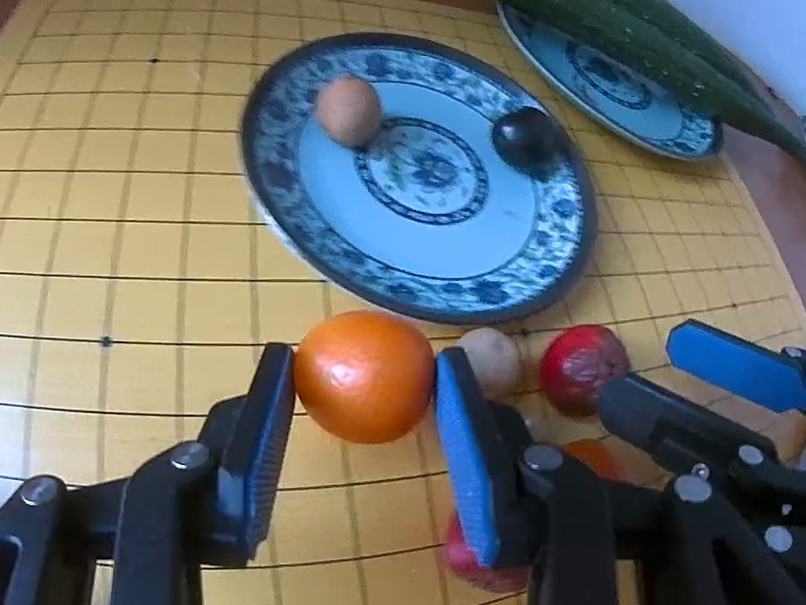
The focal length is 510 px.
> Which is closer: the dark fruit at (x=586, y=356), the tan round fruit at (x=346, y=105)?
The dark fruit
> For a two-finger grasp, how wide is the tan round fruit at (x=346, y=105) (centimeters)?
2.6 cm
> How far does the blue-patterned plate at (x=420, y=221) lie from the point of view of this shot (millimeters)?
188 mm
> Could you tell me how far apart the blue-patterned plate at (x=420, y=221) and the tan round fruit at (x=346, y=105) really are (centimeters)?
5.1 cm
